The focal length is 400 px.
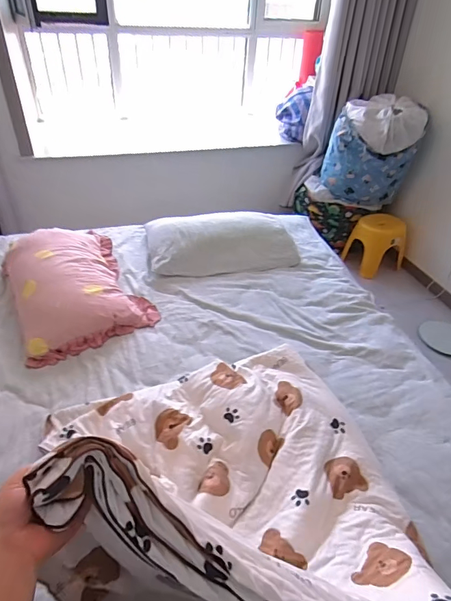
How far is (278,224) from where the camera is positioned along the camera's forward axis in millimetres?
1908

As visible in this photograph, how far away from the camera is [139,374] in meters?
1.246

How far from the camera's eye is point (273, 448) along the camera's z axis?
39.85 inches

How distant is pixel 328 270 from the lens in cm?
175.1

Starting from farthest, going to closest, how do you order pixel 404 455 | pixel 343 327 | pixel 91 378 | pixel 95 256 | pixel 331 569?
pixel 95 256, pixel 343 327, pixel 91 378, pixel 404 455, pixel 331 569

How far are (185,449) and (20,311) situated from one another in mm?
806

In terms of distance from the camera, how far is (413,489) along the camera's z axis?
984 mm

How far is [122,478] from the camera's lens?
0.452 metres

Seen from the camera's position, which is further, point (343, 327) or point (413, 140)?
point (413, 140)

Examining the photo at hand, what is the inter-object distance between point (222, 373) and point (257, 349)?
22.0 centimetres

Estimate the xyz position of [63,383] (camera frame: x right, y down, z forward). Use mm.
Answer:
(-485, 250, 1186)

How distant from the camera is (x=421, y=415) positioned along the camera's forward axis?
3.756 ft

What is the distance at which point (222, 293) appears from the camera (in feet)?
5.254

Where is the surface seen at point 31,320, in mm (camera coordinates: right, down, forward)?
(-667, 67, 1359)

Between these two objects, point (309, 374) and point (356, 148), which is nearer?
point (309, 374)

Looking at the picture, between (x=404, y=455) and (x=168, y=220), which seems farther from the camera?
(x=168, y=220)

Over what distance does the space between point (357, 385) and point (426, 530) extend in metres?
0.422

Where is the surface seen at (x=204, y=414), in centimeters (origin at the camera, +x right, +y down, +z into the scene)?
(-5.9, 31.6, 109.5)

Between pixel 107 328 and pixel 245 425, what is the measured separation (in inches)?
23.90

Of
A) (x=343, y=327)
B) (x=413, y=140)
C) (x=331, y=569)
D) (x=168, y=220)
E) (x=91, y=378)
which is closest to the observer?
(x=331, y=569)

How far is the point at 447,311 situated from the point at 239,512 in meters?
2.194

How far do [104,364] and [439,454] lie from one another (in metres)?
1.000

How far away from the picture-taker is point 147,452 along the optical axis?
999 millimetres
